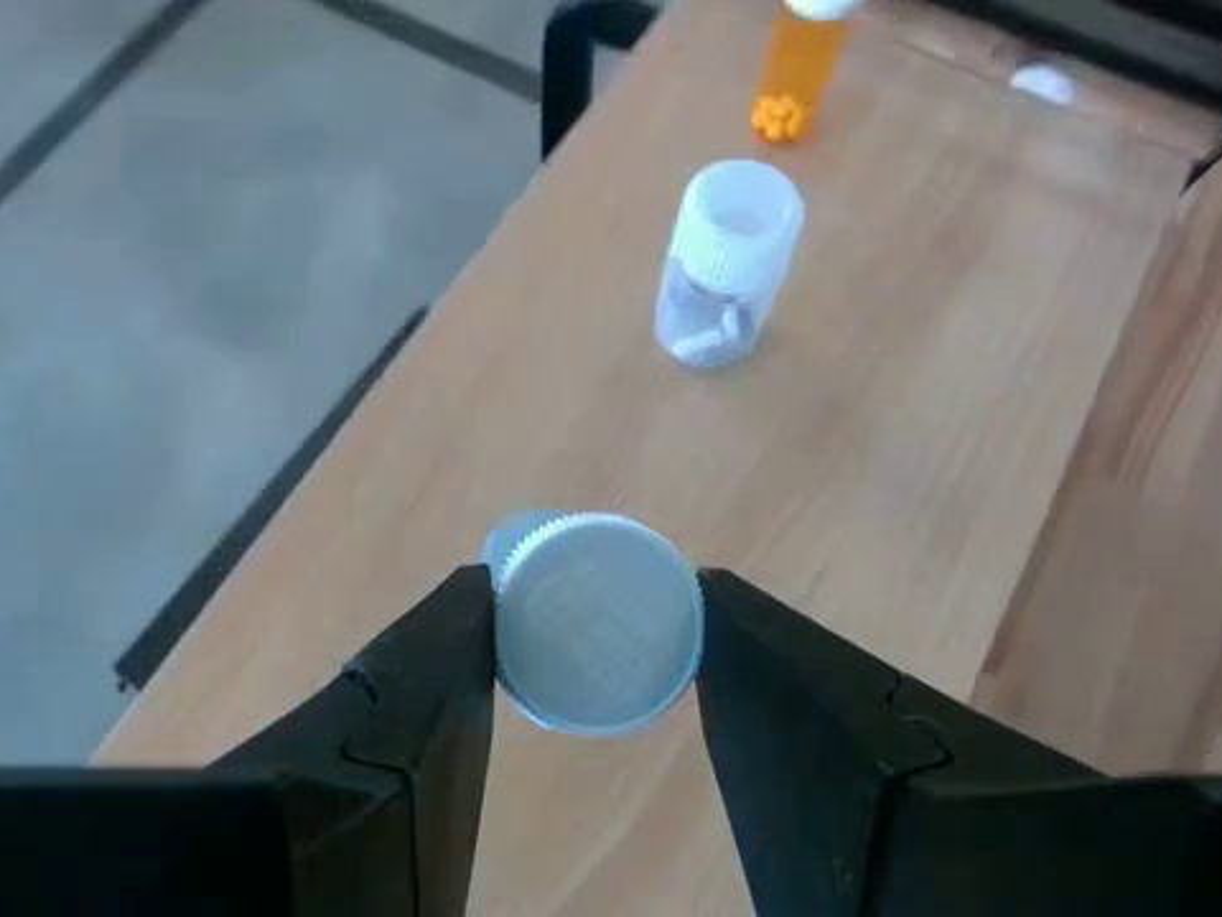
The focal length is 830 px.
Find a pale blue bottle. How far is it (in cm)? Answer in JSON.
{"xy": [594, 625], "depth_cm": 9.5}
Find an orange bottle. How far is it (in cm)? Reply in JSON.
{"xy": [798, 72], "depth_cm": 27.4}
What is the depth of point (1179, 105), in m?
0.47
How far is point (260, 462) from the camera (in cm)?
127.1
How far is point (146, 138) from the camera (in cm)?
152.8
